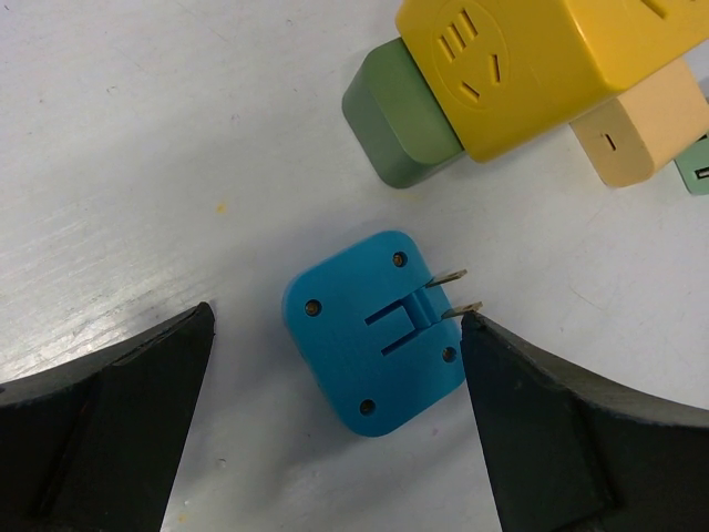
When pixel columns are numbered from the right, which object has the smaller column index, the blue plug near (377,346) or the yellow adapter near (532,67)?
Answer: the yellow adapter
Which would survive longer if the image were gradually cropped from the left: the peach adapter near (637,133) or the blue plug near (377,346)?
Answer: the peach adapter
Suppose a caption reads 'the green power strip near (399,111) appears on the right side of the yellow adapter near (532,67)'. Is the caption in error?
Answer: yes
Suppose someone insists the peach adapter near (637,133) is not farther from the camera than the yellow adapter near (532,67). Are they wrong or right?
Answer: wrong
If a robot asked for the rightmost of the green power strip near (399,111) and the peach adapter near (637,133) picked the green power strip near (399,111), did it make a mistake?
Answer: yes
